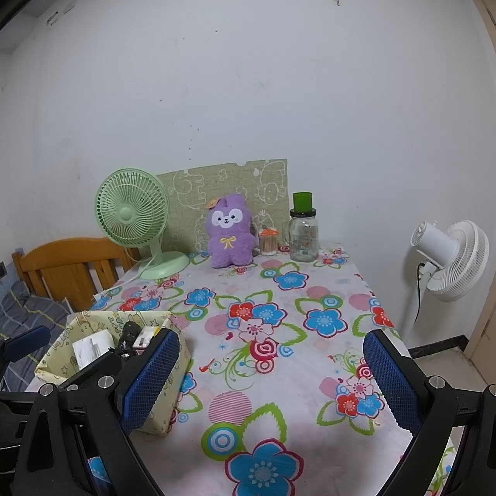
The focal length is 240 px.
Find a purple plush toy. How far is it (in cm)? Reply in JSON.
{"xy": [228, 221], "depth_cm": 66.4}
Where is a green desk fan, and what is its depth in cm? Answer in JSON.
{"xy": [131, 205], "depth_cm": 50.7}
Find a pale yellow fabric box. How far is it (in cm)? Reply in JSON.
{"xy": [93, 322], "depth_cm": 32.4}
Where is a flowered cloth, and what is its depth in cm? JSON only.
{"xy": [282, 413], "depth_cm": 26.3}
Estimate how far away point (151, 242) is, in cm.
59.7
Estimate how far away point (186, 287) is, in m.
0.585
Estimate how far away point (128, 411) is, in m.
0.060
